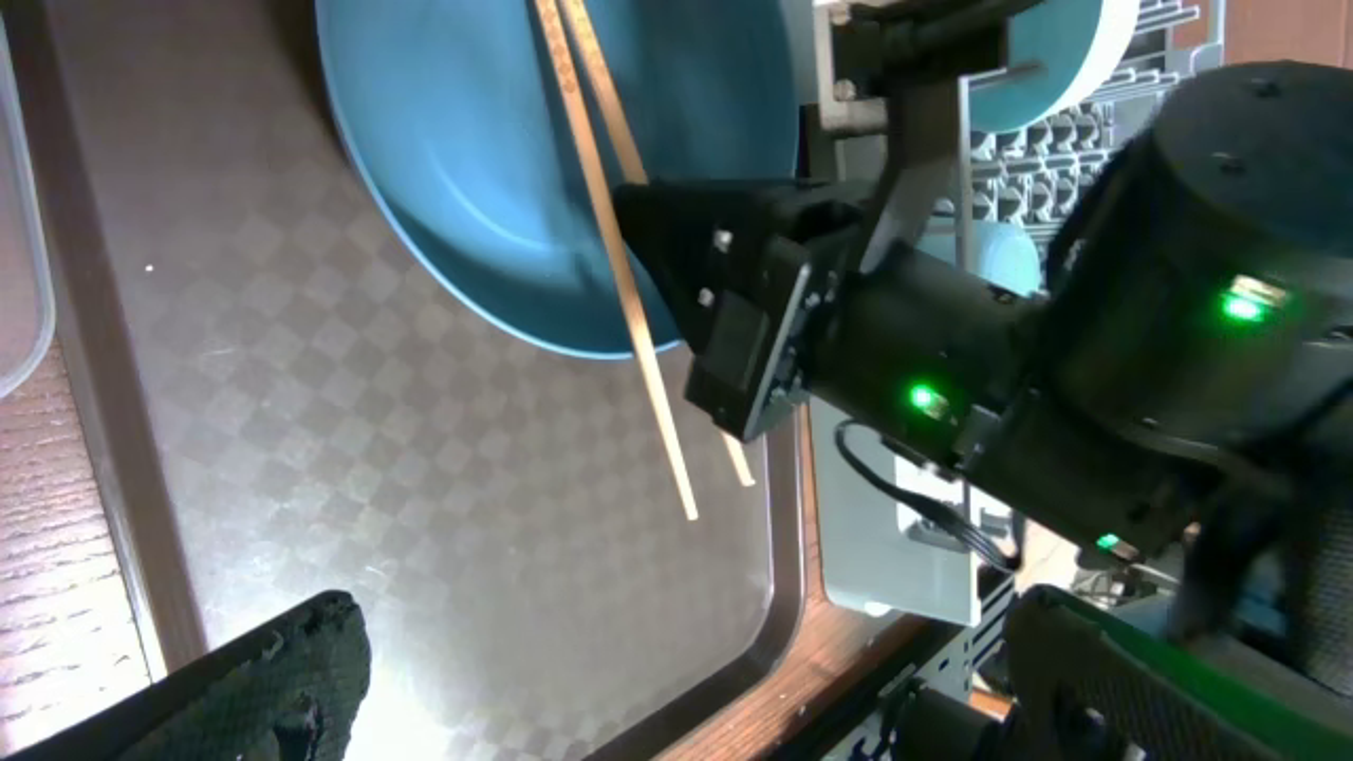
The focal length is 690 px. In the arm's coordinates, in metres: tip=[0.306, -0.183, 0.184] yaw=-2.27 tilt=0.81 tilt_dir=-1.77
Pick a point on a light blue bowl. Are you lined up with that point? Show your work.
Light blue bowl: pixel (445, 91)
Where the gripper would land if lowered vertically: (305, 435)
Gap right in the picture: about 0.052 m
Gap up in the picture: about 0.123 m
Picture right, in the arm's axes = (cos(yaw), sin(yaw)) = (cos(-2.27), sin(-2.27)) = (-0.644, -0.765)
Picture up, in the arm's axes = (-sin(yaw), cos(yaw)) = (0.765, -0.644)
Move = gap right * picture right + gap up * picture up = 0.052 * (-0.644, -0.765) + 0.123 * (0.765, -0.644) = (0.061, -0.119) m
Target = tip + move = (0.306, -0.183) + (0.061, -0.119) = (0.367, -0.302) m
Length of the move = sqrt(0.061^2 + (-0.119)^2) = 0.134 m
Lined up (within 0.02 m)? 0.134 >= 0.02, so no
